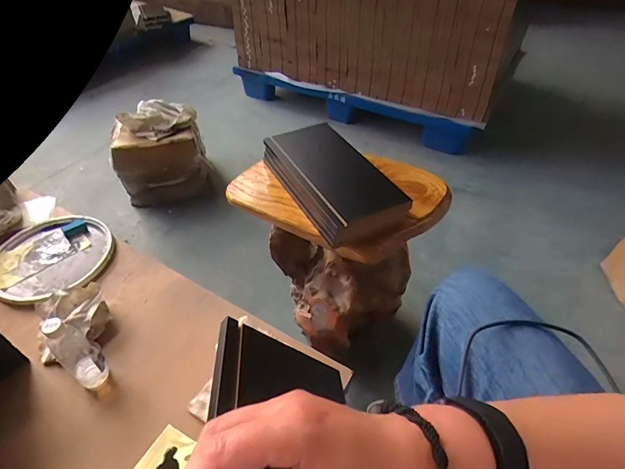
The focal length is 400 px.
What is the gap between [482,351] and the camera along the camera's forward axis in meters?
0.481

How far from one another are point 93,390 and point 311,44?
1596 millimetres

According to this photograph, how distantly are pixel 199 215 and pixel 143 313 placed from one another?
0.535 m

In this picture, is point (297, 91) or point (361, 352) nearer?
point (361, 352)

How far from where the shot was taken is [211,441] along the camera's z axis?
0.620ft

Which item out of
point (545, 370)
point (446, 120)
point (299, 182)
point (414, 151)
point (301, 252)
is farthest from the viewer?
point (414, 151)

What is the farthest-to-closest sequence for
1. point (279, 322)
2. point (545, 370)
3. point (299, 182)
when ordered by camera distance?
point (279, 322), point (299, 182), point (545, 370)

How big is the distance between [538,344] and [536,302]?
0.732 meters

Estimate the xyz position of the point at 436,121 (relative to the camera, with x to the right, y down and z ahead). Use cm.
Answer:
(50.9, -46.3, 162.3)

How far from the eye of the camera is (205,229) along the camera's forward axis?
1415mm

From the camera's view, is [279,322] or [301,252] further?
[279,322]

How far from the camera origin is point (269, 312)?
3.945ft

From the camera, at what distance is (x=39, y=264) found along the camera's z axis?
1.045 m

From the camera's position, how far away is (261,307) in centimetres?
120.6

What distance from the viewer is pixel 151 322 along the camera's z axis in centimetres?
91.5

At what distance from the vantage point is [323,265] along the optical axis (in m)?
0.930

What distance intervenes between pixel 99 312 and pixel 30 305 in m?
0.197

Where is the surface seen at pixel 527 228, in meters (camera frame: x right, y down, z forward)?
(0.779, -0.022, 1.436)

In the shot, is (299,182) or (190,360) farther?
(190,360)

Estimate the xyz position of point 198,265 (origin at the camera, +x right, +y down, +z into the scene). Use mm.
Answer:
(-409, 110, 1421)

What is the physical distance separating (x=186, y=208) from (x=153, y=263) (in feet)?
1.306

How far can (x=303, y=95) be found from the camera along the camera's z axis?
6.435 ft

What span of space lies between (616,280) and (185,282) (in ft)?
3.731
